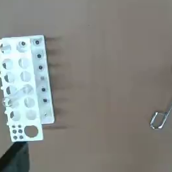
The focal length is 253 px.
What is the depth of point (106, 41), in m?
0.597
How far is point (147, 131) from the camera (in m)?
0.636
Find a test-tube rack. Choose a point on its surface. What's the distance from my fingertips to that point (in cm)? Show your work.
Where the fingertips would meet: at (104, 145), depth ~ 15.6 cm
Test-tube rack: at (23, 89), depth ~ 52.2 cm
Ahead = object depth - fingertip depth = 52.2 - 15.6 = 36.6 cm
Right of the fingertips ~ -18.8 cm
Down from the fingertips ~ 0.2 cm
Total distance = sqrt(ahead**2 + right**2 + down**2) = sqrt(36.6**2 + (-18.8)**2 + 0.2**2) = 41.1 cm
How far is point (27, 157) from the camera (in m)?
0.143
